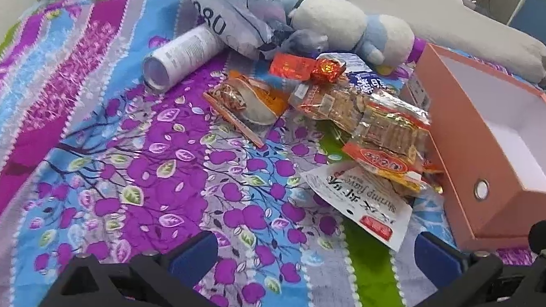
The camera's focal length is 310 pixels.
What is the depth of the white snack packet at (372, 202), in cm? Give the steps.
Physical size ≈ 11.4 cm
Opposite edges: (322, 166), (407, 227)
Size in pixels = √((407 - 322)² + (227 - 166)²) = 105 px
Distance = focal length · physical size / size in pixels = 310 · 11.4 / 105 = 33.7 cm
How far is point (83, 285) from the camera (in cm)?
7.0
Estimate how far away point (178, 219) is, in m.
0.260
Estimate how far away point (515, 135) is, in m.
0.581
